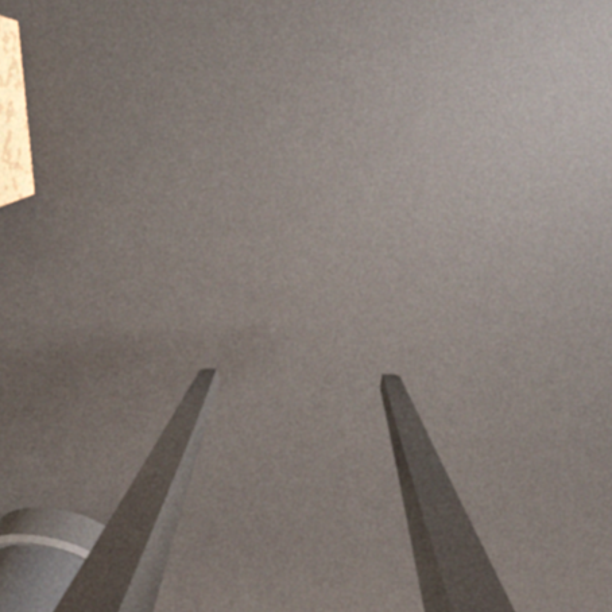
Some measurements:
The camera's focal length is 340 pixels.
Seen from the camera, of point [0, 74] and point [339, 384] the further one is point [339, 384].
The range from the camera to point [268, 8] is 0.097 m.
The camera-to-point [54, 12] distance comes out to 0.096 m.
